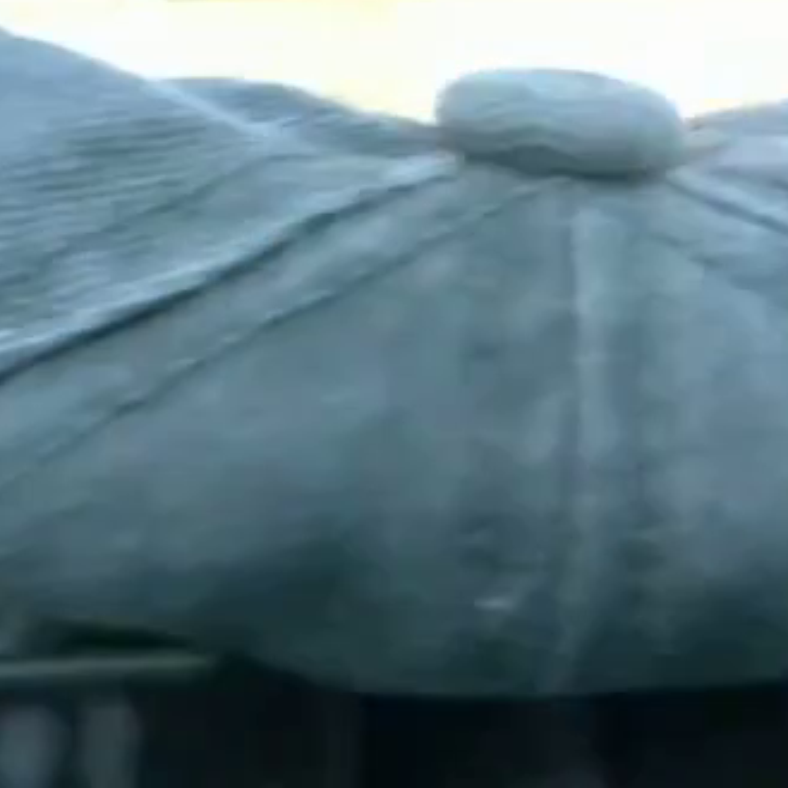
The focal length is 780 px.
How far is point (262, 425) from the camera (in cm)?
6.5
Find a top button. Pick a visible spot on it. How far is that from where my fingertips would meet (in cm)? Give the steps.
Where the fingertips would meet: at (476, 500), depth ≈ 11.0 cm
Top button: at (556, 120), depth ≈ 7.7 cm
Ahead = object depth - fingertip depth = 7.7 - 11.0 = -3.3 cm
Right of the fingertips ≈ 0.5 cm
Down from the fingertips ≈ -4.3 cm
Straight-line distance = sqrt(ahead^2 + right^2 + down^2) = sqrt((-3.3)^2 + 0.5^2 + (-4.3)^2) = 5.4 cm
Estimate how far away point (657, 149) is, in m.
0.08
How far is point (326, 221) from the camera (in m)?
0.07
